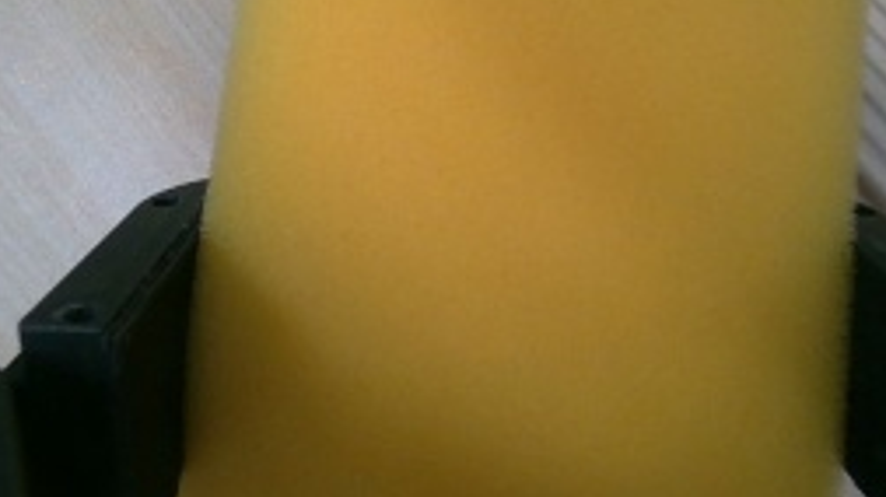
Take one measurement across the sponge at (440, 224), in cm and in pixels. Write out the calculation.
Actual span ≈ 6.2 cm
Endpoints: (207, 210), (850, 250)
Span in the image = √((850 − 207)² + (250 − 210)²) = 644 px
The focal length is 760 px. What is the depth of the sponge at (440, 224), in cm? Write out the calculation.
Depth = focal length × actual span / span in the image = 760 × 6.2 / 644 = 7.3 cm
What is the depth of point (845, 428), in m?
0.075
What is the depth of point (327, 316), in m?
0.072
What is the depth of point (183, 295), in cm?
7.4
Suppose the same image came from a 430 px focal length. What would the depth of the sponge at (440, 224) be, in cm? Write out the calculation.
Depth = focal length × actual span / span in the image = 430 × 6.2 / 644 = 4.1 cm
